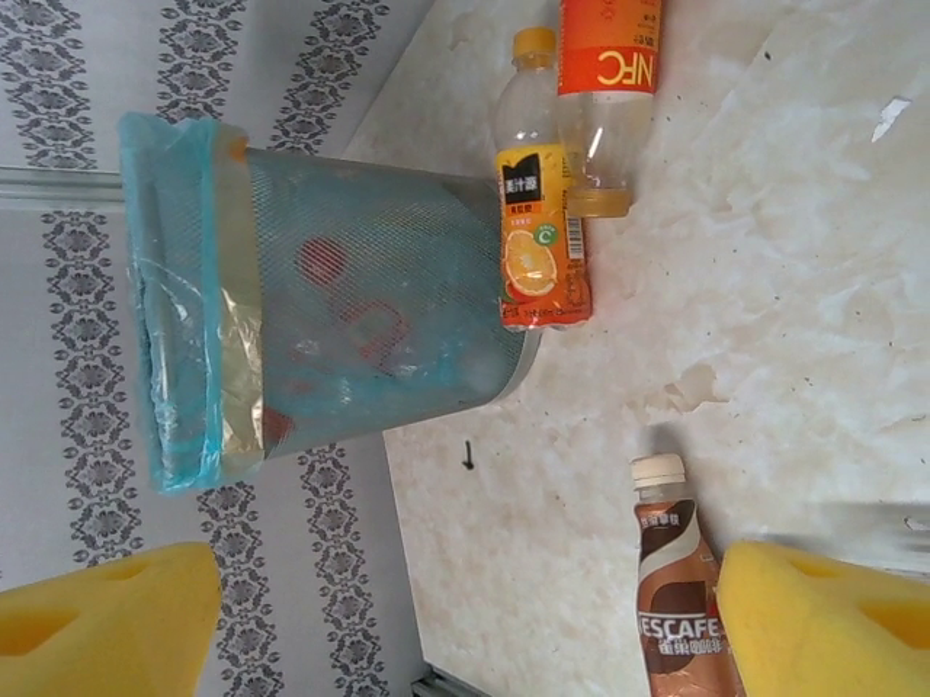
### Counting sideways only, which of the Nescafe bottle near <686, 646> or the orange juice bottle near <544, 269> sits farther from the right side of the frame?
the orange juice bottle

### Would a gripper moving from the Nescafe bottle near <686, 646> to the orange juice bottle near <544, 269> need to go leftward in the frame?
yes

